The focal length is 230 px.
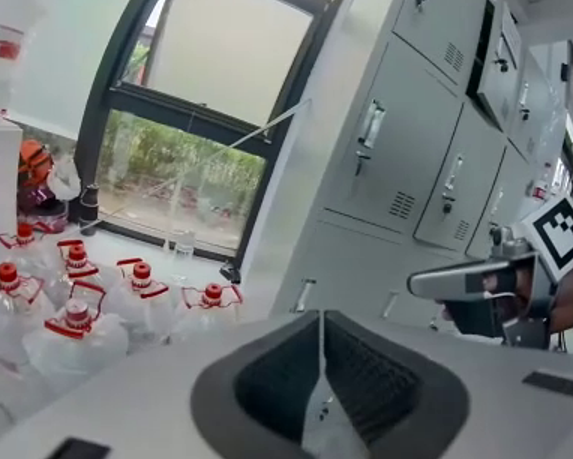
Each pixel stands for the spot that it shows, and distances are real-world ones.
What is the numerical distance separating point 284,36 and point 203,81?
493 millimetres

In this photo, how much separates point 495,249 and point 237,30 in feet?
4.50

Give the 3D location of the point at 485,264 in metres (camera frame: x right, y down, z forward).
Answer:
(0.192, 0.041, 0.174)

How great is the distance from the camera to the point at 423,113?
450 mm

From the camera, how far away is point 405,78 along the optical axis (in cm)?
41.2

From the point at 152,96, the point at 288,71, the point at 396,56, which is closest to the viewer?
the point at 396,56

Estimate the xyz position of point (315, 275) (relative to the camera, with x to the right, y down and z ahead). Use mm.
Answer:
(71, 114, 556)

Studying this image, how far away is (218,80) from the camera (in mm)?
1005

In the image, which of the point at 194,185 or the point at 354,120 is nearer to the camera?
the point at 354,120

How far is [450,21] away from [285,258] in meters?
0.79

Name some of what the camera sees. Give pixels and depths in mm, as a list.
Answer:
- lockers (429, 137): 477 mm

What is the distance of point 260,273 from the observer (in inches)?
29.92

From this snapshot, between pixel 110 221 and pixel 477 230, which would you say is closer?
pixel 477 230

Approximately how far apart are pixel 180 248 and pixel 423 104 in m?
1.04

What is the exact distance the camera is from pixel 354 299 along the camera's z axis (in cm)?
61.3

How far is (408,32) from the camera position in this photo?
14.50 inches

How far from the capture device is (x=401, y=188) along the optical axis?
51.4 cm

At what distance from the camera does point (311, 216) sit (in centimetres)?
49.7
